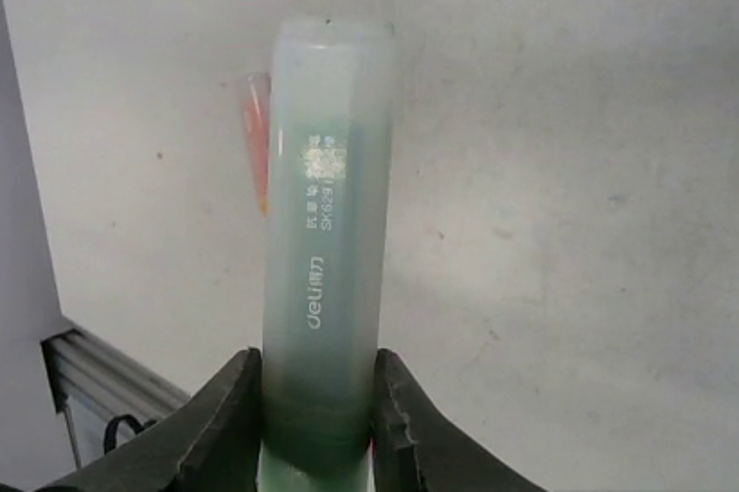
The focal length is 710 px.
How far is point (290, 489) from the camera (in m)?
0.141
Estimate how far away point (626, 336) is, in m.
0.302
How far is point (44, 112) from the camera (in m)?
0.662
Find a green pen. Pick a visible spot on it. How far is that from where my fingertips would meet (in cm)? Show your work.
Where the fingertips would meet: at (319, 367), depth ≈ 14.9 cm
Green pen: at (335, 67), depth ≈ 12.1 cm
Forward = object depth − fingertip depth = 12.1 − 14.9 = -2.8 cm
Right of the fingertips ≈ 0.4 cm
Down from the fingertips ≈ -5.5 cm
Straight-line distance = √(forward² + right² + down²) = √((-2.8)² + 0.4² + (-5.5)²) = 6.2 cm
